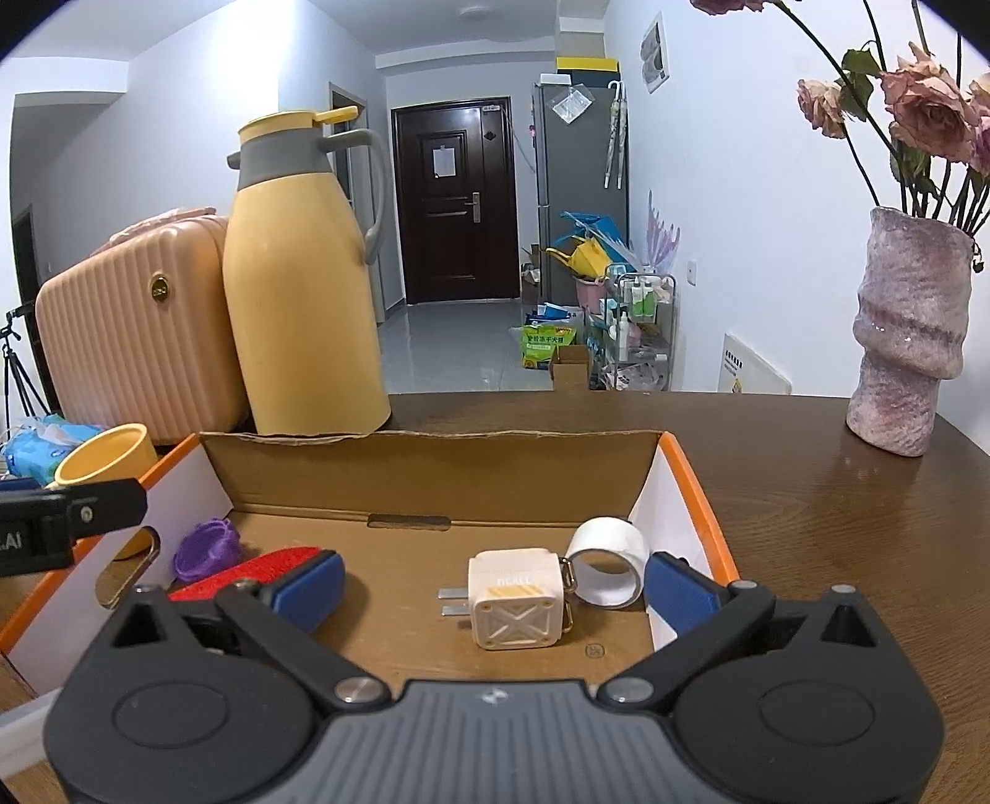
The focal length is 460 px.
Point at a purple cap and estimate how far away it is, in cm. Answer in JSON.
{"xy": [211, 548], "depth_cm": 25.2}
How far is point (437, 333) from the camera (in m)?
3.682
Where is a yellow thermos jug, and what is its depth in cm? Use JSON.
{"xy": [297, 255], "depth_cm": 32.9}
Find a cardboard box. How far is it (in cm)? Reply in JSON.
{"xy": [572, 361], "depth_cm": 206.6}
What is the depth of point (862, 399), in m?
0.369
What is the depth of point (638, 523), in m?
0.272
